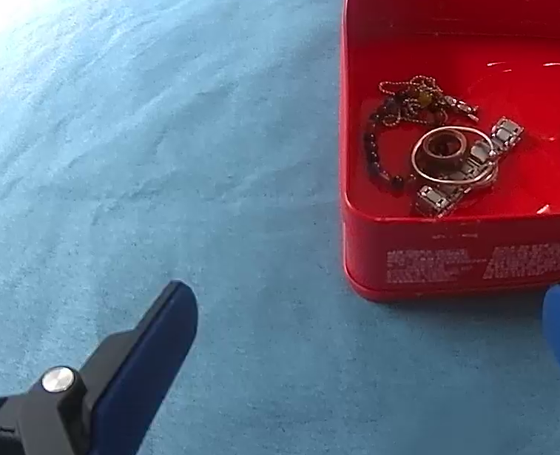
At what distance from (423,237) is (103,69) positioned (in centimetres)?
32.6

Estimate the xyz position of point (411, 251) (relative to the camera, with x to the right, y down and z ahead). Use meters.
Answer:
(0.052, 0.010, 0.175)

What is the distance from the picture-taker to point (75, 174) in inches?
11.63

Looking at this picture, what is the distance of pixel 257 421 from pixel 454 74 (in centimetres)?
26.2

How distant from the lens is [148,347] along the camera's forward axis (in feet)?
0.32

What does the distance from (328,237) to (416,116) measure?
0.341 ft

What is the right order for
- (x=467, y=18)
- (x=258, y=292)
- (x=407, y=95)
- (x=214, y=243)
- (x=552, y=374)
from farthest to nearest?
1. (x=467, y=18)
2. (x=407, y=95)
3. (x=214, y=243)
4. (x=258, y=292)
5. (x=552, y=374)

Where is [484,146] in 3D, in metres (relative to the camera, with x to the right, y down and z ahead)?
(0.120, -0.047, 0.245)

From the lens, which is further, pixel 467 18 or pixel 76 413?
pixel 467 18

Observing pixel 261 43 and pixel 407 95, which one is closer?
pixel 407 95

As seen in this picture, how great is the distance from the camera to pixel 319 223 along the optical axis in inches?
9.65

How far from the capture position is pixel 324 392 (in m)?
0.20

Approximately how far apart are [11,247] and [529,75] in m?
0.39

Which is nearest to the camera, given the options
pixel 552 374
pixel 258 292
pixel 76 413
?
pixel 76 413

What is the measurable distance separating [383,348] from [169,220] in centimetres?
13.9

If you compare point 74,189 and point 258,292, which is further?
point 74,189

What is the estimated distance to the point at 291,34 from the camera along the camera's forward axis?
350mm

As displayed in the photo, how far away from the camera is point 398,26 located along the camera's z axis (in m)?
0.32

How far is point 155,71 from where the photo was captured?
13.82 inches

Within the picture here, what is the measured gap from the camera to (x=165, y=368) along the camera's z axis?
0.335ft

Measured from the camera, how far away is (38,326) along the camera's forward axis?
9.17 inches

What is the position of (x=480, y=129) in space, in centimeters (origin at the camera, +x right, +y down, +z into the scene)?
(12.7, -6.1, 26.5)

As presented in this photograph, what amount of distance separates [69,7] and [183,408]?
485 millimetres
